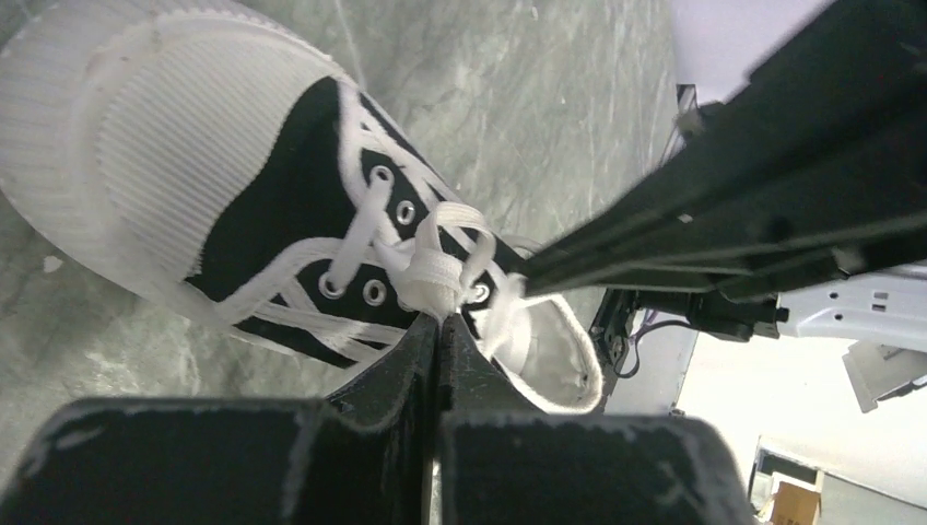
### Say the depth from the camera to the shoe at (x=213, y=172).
approx. 11.8 centimeters

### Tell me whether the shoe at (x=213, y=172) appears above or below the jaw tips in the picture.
above

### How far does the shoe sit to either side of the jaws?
5.7 centimeters left

